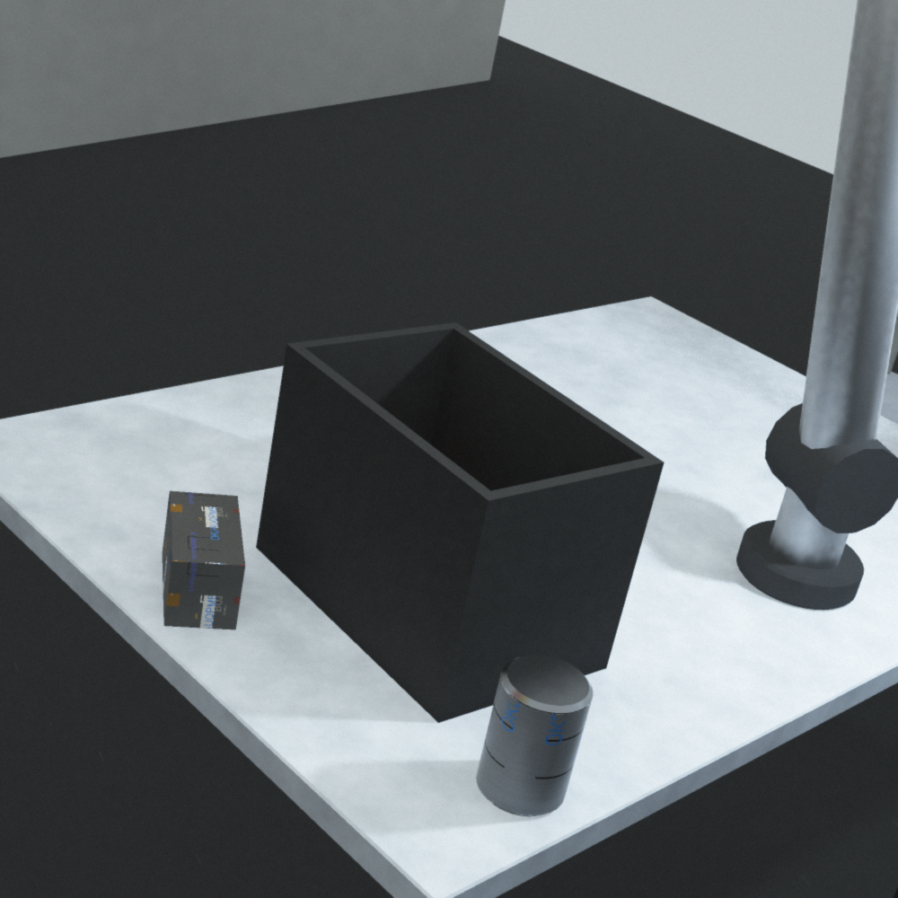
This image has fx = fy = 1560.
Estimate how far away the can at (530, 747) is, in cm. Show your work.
Actual span ≈ 12.7 cm
Opposite edges: (514, 814), (553, 657)
Apparent span = √((553 − 514)² + (814 − 657)²) = 162 px
Distance = focal length × actual span ÷ apparent span = 1560 × 12.7 ÷ 162 = 122.3 cm
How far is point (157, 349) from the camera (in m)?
3.535
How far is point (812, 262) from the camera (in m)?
5.037
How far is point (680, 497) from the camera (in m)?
1.793
